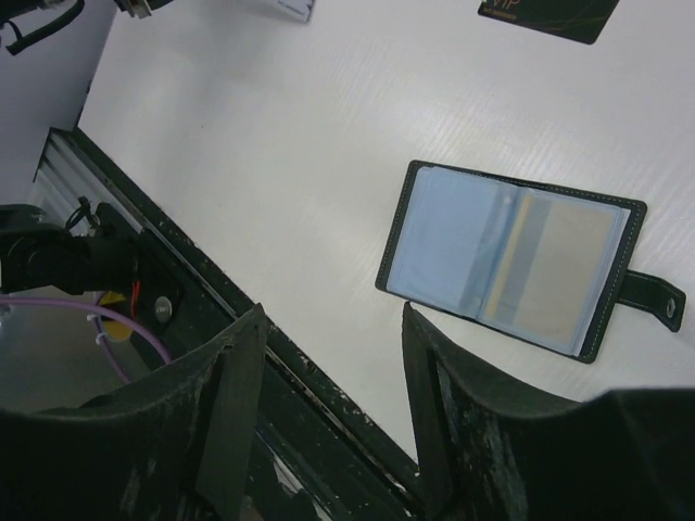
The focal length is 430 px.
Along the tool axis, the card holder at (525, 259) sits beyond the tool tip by 9.9 cm.
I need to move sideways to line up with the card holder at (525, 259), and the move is 12.1 cm to the right.
